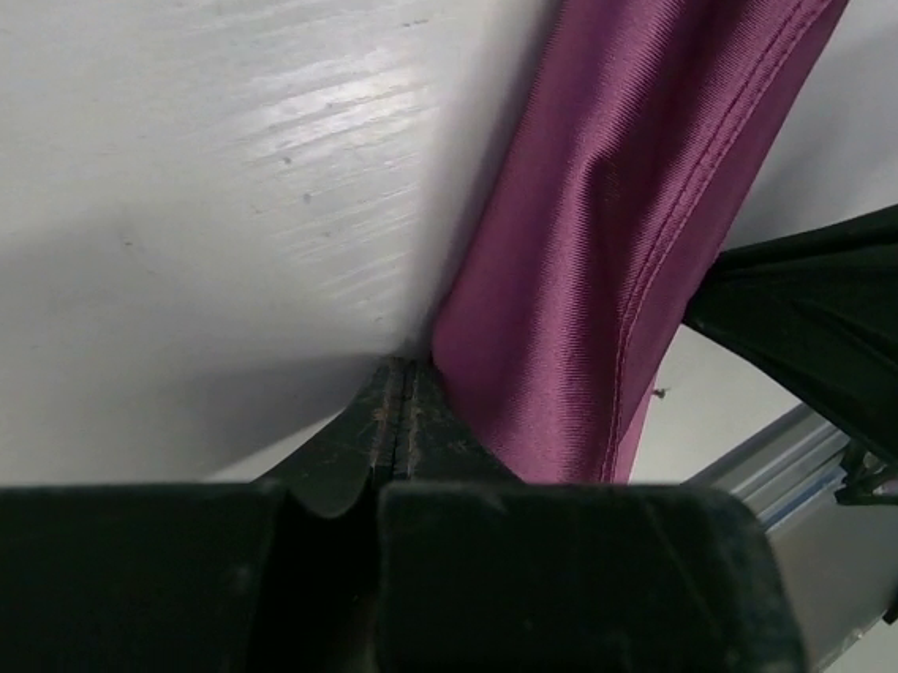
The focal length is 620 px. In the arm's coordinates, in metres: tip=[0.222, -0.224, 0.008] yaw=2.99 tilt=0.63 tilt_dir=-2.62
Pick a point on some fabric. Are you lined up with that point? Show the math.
Fabric: at (696, 24)
Where the gripper would land if lowered straight down: (403, 365)
Offset right in the image ≈ 0.061 m
Offset up in the image ≈ 0.075 m
Image right, in the arm's axes = (cos(yaw), sin(yaw)) = (cos(2.99), sin(2.99)) = (-0.989, 0.151)
Image up, in the arm's axes = (-sin(yaw), cos(yaw)) = (-0.151, -0.989)
Move = offset right * image right + offset up * image up = 0.061 * (-0.989, 0.151) + 0.075 * (-0.151, -0.989) = (-0.072, -0.065) m
Target = tip + move = (0.222, -0.224) + (-0.072, -0.065) = (0.150, -0.289) m
Length of the move = sqrt((-0.072)^2 + (-0.065)^2) = 0.097 m
Lined up (within 0.02 m)? 0.097 >= 0.02, so no
